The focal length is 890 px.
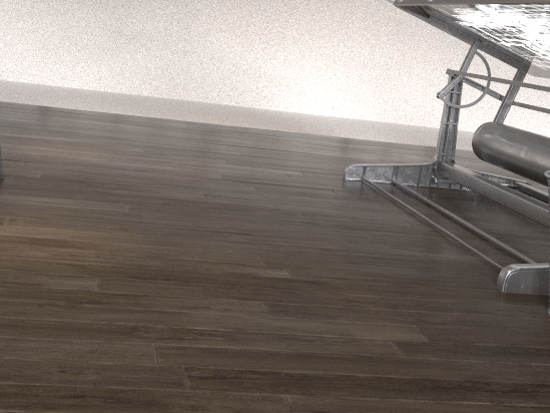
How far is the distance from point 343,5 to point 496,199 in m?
4.10

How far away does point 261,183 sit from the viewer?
3850 mm

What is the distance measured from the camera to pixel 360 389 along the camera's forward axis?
176cm

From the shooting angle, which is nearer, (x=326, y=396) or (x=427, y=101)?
(x=326, y=396)

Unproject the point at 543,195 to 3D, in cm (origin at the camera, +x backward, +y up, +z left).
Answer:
(-405, 5, -122)

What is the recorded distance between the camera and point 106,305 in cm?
205

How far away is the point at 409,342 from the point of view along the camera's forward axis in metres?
2.06

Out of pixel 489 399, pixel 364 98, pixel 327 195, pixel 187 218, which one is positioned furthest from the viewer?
pixel 364 98

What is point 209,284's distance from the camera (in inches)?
90.8

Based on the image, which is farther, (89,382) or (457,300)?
(457,300)

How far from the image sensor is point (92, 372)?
1.67m

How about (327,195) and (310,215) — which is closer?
(310,215)

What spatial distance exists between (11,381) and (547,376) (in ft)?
3.64

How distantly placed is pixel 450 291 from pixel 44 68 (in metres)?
5.28

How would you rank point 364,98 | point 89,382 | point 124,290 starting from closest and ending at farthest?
point 89,382 < point 124,290 < point 364,98

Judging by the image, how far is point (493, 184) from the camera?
3728 millimetres

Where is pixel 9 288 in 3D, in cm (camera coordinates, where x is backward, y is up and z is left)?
(-208, -18, 61)

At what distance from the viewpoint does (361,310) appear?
2.26m

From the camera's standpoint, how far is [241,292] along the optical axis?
7.49 ft

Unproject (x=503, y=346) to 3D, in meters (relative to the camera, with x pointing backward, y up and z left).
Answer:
(-2.12, -0.32, -0.53)

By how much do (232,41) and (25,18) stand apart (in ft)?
5.50

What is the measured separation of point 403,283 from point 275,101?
5066 millimetres

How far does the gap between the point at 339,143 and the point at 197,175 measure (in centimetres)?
199
